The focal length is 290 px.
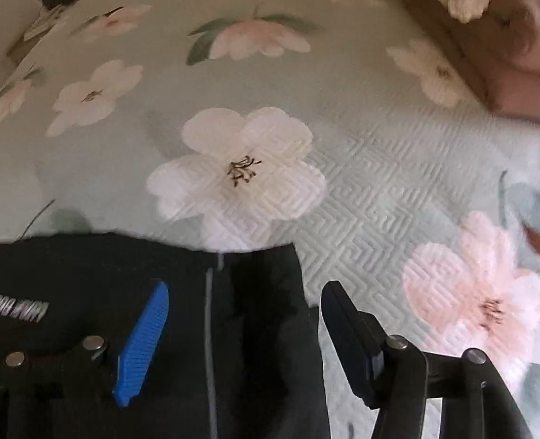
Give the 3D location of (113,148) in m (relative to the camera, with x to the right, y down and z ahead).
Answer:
(-0.216, -0.098, 0.354)

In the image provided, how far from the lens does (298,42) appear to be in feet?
1.45

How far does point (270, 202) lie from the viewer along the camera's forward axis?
12.14 inches

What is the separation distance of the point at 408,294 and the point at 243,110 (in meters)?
0.30

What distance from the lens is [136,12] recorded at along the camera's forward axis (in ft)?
1.89

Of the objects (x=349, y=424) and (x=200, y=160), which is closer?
(x=349, y=424)

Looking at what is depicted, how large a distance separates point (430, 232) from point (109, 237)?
13.59 inches

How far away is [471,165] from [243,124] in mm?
313

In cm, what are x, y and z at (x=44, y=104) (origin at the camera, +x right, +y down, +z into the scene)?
(-45.5, -23.3, 42.7)

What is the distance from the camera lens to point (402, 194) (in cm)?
30.6

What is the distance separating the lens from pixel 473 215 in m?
0.29

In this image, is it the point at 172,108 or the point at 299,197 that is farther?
the point at 172,108

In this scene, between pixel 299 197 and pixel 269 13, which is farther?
pixel 269 13

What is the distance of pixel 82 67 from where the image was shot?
472 millimetres

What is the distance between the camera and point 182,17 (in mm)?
524

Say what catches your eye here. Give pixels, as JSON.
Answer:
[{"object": "garment", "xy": [57, 264]}]

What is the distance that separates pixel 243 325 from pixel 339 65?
0.40 metres

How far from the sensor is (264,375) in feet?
0.68
